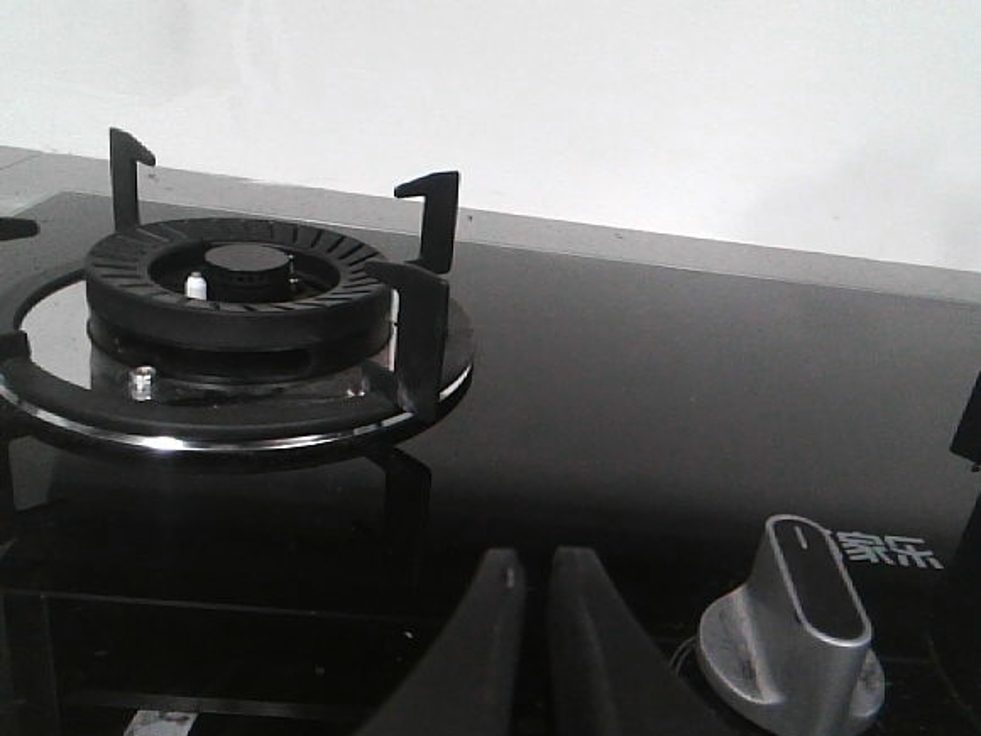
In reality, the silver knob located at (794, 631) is 1.6 in wide.
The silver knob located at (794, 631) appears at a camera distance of 6.9 in.
